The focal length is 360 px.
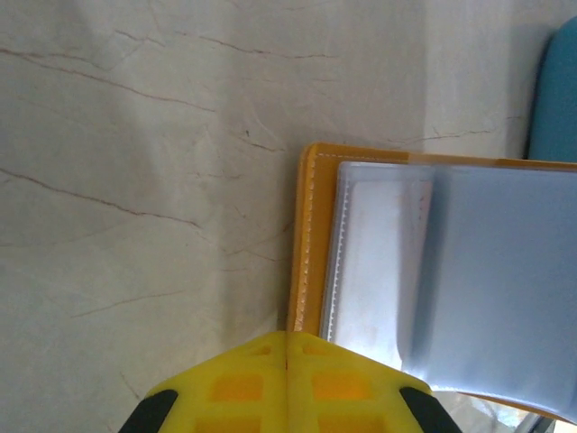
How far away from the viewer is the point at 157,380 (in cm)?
8.6

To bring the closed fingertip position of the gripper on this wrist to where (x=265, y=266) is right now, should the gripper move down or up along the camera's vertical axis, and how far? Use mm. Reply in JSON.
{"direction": "up", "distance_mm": 21}

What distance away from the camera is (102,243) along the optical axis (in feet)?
0.236

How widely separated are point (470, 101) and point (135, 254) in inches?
6.26

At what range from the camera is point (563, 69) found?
0.197 m

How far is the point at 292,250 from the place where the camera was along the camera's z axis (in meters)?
0.107

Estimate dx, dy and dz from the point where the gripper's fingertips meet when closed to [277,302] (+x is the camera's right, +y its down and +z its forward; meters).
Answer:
(-0.003, -0.010, 0.014)

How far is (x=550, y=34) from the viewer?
0.213m

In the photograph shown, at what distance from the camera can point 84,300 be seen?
72 mm

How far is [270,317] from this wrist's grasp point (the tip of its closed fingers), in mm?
15

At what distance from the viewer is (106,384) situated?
3.06 inches

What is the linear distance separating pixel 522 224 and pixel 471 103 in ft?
0.215

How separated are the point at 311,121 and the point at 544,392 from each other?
0.458 feet

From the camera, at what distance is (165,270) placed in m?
0.082

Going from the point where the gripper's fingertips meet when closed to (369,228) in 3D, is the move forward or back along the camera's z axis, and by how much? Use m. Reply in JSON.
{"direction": "forward", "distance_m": 0.021}

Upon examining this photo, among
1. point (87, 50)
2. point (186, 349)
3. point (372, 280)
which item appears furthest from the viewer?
point (372, 280)

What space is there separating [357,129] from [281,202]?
0.038 meters

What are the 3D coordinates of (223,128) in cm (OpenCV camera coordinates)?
(-1.4, -2.1, 8.5)

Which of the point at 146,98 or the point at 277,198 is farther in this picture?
the point at 277,198

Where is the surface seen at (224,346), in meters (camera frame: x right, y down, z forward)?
(-0.016, 0.035, 0.097)

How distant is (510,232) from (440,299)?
0.120ft

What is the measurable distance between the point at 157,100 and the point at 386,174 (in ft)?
0.237

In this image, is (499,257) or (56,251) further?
(499,257)

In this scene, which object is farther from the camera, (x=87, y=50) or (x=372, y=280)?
(x=372, y=280)

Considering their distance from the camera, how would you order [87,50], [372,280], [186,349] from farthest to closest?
1. [372,280]
2. [186,349]
3. [87,50]

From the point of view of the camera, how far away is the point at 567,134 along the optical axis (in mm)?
198

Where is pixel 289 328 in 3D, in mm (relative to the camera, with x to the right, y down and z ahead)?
(2, 33, 104)
